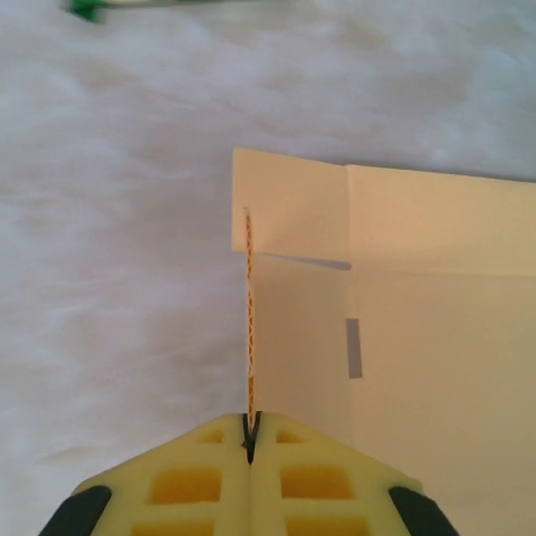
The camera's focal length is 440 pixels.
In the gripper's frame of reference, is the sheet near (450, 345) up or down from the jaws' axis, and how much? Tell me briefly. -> Move 4.0 centimeters down.
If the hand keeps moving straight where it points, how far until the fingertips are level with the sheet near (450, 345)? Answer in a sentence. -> Along the tool axis, the sheet near (450, 345) sits beyond the tool tip by 9.0 centimeters.
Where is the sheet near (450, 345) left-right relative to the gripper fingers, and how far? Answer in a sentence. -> Relative to the jaws, the side-to-side position of the sheet near (450, 345) is 8.8 centimeters to the right.
